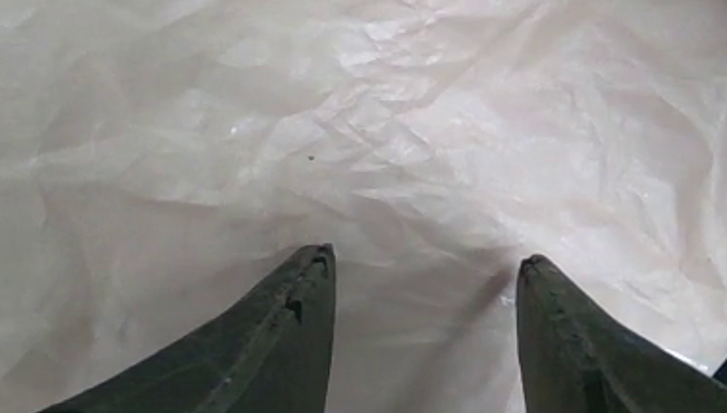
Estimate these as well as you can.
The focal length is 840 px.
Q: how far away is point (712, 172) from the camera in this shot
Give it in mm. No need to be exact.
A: It's about 172 millimetres away.
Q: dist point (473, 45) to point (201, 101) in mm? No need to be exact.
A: It's about 48 millimetres.
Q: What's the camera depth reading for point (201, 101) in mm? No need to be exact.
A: It's roughly 137 millimetres from the lens.
